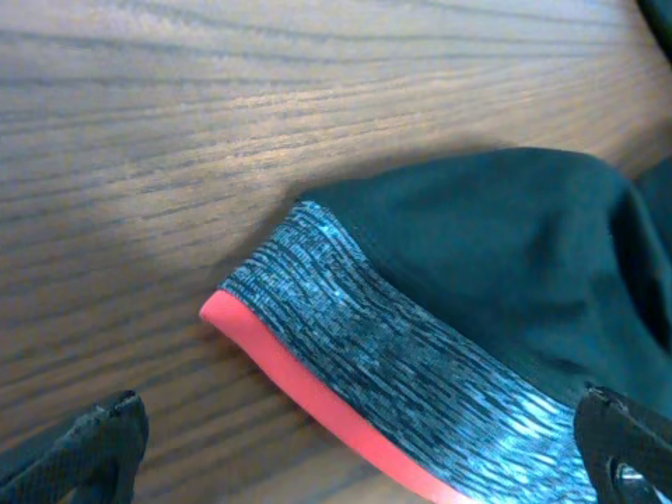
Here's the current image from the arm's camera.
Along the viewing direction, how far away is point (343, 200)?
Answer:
14.8 cm.
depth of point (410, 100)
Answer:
20.2 cm.
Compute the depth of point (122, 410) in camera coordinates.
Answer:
8.9 cm.
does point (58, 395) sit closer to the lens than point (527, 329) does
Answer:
Yes.
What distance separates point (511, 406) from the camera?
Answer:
13.1 cm.
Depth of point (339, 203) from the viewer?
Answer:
14.7 cm.
